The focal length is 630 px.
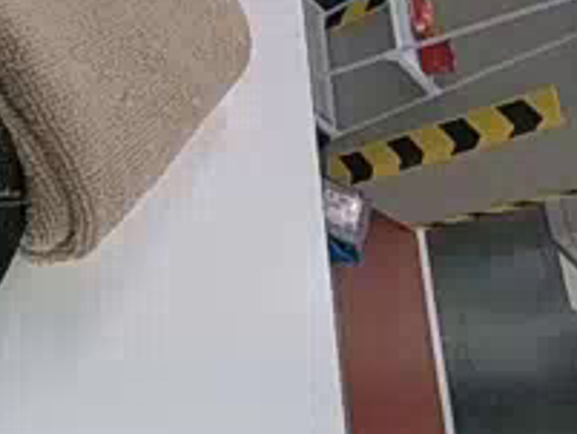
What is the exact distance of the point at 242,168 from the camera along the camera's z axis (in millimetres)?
357

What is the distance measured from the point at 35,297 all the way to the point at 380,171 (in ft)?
6.78

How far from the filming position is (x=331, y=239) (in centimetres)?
210.5

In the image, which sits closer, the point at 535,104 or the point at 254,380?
the point at 254,380

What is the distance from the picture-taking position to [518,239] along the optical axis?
4925mm

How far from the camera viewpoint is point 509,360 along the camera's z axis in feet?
12.75

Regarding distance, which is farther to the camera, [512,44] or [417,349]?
[417,349]

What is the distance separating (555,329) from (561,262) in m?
1.28

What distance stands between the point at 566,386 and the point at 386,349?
321.0 centimetres

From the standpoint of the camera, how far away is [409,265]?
291.7 centimetres

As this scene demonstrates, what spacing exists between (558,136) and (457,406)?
147.7 cm

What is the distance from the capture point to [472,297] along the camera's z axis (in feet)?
11.73

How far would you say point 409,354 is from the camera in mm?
2690

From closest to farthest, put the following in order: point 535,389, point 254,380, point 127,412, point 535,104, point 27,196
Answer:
point 27,196 → point 127,412 → point 254,380 → point 535,104 → point 535,389

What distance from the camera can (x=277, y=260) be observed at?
364 mm

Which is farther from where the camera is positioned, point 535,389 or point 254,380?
point 535,389

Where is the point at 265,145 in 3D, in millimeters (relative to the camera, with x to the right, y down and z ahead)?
(-15, -44, 384)

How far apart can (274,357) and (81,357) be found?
0.13 m

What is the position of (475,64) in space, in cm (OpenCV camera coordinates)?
(60.4, -49.8, 207.5)

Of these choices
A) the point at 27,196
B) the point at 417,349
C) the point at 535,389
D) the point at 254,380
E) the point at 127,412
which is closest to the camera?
the point at 27,196

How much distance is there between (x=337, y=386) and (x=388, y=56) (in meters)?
1.56

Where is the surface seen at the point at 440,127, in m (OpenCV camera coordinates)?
(0.496, -0.295, 2.098)

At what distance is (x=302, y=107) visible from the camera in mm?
435
